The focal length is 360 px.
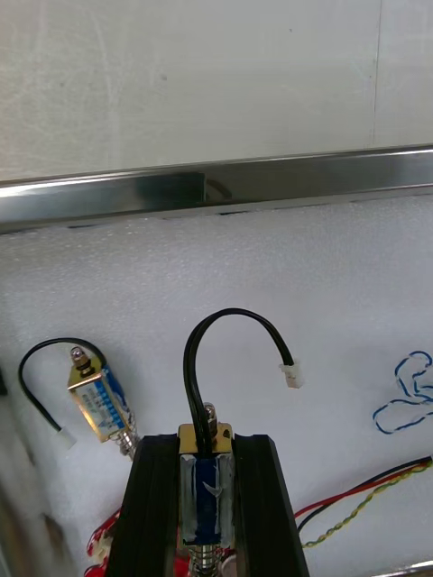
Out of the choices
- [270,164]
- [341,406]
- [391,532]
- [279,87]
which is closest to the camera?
[270,164]

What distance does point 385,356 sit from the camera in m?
0.162

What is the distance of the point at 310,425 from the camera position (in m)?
0.170

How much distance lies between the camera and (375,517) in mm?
197

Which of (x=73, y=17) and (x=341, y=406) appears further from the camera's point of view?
(x=341, y=406)

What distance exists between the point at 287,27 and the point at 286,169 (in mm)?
55

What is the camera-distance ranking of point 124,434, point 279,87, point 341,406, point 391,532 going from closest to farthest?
point 279,87, point 124,434, point 341,406, point 391,532

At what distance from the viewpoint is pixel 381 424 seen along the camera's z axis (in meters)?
0.175

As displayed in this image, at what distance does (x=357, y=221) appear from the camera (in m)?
0.140

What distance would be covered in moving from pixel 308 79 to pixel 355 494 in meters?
0.203

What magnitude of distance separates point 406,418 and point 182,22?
0.646 ft

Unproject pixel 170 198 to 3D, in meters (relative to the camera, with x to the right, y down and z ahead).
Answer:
(-0.011, -0.023, 0.102)

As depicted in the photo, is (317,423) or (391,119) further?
(317,423)

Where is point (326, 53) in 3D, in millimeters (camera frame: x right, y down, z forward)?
(41, -79, 122)

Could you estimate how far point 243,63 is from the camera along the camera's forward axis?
0.120 m

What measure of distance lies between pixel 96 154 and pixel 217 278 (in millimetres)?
63

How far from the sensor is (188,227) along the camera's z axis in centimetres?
13.3

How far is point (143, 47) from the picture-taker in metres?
0.115

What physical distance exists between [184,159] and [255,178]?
0.119 feet

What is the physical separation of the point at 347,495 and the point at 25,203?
204mm

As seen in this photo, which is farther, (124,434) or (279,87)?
(124,434)

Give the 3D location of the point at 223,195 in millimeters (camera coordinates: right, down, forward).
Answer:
(4, -25, 103)

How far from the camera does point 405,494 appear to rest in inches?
7.62
